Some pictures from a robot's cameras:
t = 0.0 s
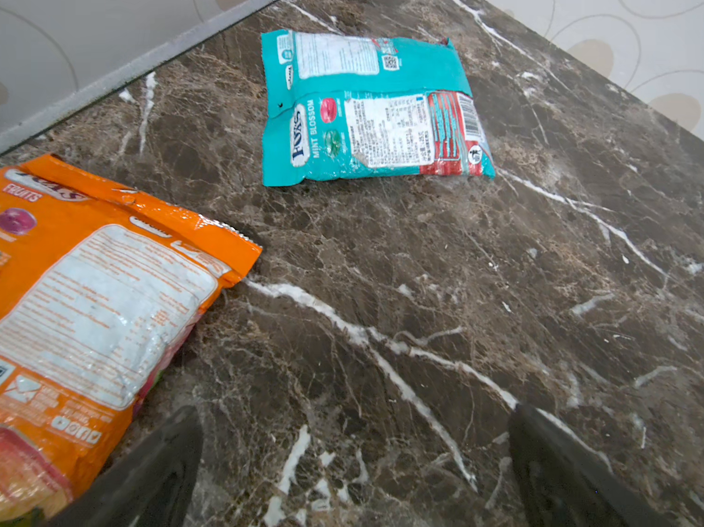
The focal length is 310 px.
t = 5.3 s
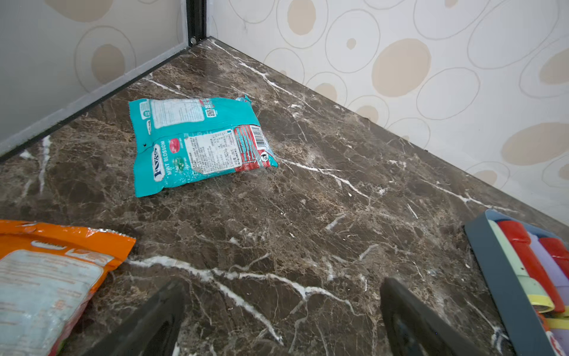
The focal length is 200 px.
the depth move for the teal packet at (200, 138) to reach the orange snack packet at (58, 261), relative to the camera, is closer
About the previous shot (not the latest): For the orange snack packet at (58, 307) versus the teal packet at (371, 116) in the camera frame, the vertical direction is down.
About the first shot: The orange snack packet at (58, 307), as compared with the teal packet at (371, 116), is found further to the left in the image.
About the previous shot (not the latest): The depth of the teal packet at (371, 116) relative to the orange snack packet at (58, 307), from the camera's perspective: farther.
